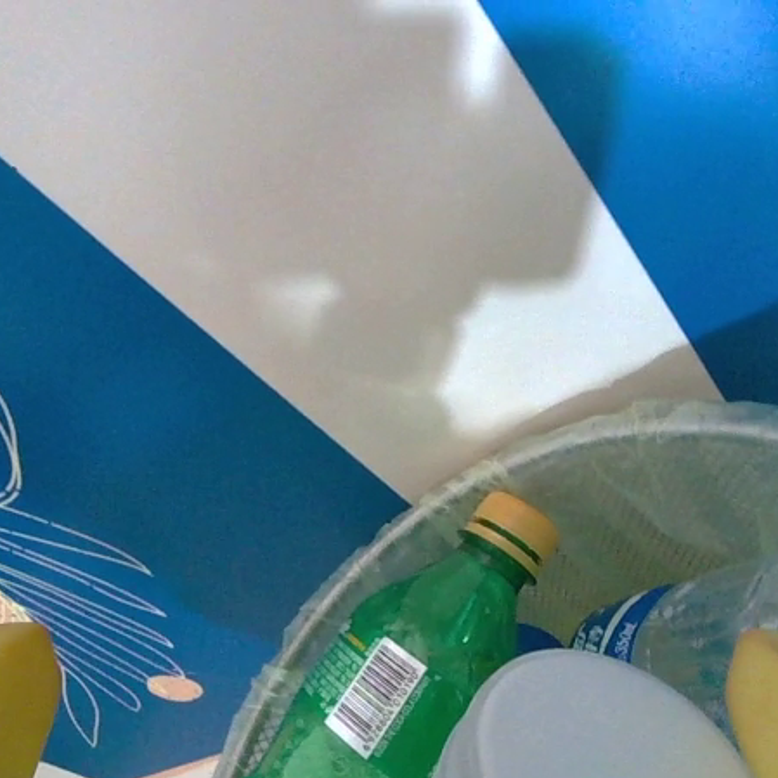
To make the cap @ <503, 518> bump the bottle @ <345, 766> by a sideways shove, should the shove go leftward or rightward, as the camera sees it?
Leftward
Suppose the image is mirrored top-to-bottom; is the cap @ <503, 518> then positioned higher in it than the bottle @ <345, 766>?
No
